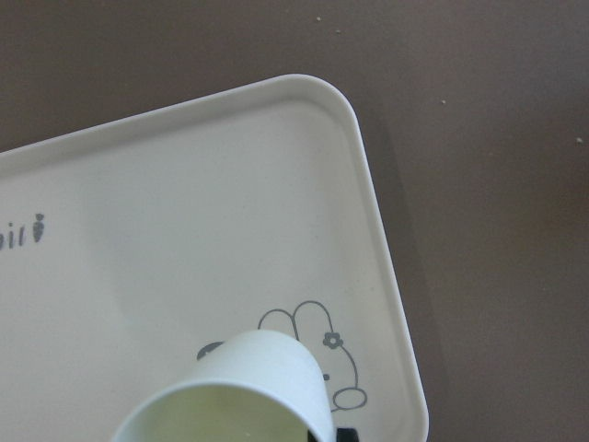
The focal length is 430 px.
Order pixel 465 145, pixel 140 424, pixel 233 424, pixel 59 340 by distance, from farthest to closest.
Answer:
pixel 59 340
pixel 465 145
pixel 233 424
pixel 140 424

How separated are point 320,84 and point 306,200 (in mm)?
63

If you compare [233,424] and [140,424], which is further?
[233,424]

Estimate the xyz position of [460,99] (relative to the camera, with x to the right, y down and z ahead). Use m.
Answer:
(0.089, -0.065, 0.230)

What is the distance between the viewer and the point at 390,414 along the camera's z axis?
234mm

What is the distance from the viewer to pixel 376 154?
235mm

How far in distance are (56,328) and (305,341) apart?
14.8 cm

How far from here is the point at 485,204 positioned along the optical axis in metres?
0.229

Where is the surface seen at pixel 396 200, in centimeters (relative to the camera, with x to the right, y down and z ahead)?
(5.5, -1.1, 23.4)

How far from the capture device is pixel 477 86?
0.752 feet

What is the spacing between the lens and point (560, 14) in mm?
225

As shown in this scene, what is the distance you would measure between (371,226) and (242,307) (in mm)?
85

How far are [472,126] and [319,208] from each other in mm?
93

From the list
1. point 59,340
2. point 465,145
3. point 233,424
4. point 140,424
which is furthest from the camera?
point 59,340

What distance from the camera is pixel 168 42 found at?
0.247 metres

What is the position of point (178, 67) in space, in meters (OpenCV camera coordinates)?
(-0.068, -0.088, 0.246)

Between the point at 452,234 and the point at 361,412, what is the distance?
0.362 ft

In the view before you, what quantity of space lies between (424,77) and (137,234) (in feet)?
0.604

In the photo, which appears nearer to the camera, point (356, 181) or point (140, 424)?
point (140, 424)

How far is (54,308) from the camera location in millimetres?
252

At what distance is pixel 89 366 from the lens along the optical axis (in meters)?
0.250

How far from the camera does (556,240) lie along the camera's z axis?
0.225 metres

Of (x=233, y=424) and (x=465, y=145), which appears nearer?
(x=233, y=424)
